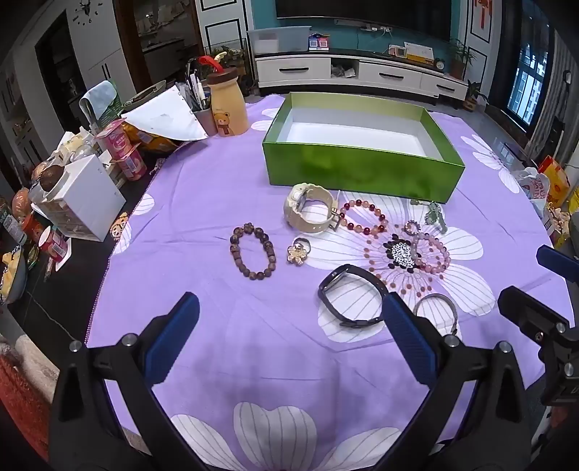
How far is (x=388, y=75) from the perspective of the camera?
1.427m

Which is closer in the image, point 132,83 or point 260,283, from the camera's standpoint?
point 260,283

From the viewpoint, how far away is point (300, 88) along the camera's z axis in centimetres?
162.3

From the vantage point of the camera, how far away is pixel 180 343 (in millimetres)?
81

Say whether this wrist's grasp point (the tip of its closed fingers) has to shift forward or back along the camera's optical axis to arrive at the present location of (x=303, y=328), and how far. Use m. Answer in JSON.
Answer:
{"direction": "forward", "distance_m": 0.069}

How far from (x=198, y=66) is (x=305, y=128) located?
0.331 meters

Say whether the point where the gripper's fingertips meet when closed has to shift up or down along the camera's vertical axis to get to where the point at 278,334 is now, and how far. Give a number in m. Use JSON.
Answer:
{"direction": "down", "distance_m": 0.065}

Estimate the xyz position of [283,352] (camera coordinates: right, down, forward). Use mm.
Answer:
(-5, 115, 186)

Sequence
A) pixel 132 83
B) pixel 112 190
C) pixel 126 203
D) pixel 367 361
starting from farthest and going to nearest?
1. pixel 132 83
2. pixel 126 203
3. pixel 112 190
4. pixel 367 361

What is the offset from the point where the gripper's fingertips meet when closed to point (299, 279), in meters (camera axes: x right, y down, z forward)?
(0.011, 0.018, 0.100)

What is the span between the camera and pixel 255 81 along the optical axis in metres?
1.610

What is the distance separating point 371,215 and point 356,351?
16.9cm

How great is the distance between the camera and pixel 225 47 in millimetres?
1364

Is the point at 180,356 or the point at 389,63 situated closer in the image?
the point at 180,356

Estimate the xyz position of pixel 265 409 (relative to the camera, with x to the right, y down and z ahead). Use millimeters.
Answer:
(-22, 163, 152)

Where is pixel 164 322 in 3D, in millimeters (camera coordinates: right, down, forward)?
(-52, 38, 76)

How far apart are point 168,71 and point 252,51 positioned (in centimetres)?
202.1

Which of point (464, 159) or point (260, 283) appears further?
point (464, 159)

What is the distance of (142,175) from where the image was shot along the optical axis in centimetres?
38.0

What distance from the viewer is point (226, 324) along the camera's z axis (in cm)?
20.5

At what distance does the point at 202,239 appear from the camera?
10.63 inches

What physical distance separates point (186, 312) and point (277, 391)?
135mm

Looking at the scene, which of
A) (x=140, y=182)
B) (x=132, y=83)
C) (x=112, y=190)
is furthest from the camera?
(x=132, y=83)

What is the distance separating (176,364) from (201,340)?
4.1 cm

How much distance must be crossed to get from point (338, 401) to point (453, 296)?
0.172m

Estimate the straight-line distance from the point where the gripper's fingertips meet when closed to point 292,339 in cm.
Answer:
9.3

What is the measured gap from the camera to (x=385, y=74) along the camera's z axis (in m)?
1.423
